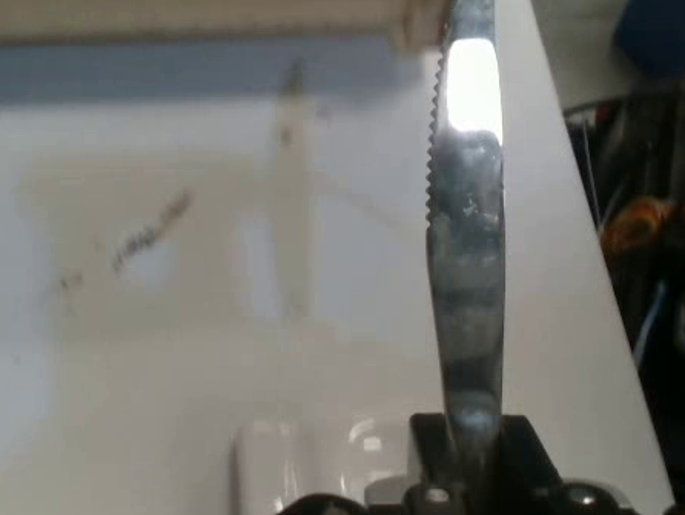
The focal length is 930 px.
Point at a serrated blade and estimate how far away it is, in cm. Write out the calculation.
Position in the image: (464, 239)
Endpoints: (427, 232), (502, 232)
Span in the image = 502 − 427 = 75 px
Real span ≈ 1.4 cm
Distance from the camera = focal length × real span / span in the image = 930 × 1.4 / 75 = 17.4 cm
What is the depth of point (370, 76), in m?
0.401
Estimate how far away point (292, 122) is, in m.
0.388
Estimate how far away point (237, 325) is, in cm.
34.6
